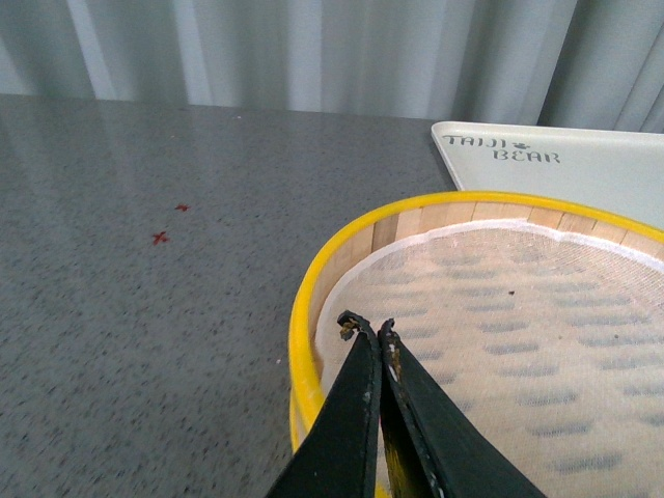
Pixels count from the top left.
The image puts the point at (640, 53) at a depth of 20.2 in.
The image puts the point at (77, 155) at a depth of 17.5 in.
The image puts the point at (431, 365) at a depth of 7.3 in.
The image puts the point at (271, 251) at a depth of 12.0 in.
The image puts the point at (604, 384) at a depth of 7.1 in.
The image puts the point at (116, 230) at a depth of 12.6 in.
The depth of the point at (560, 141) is 21.1 in.
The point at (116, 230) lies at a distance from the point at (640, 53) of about 24.8 in.
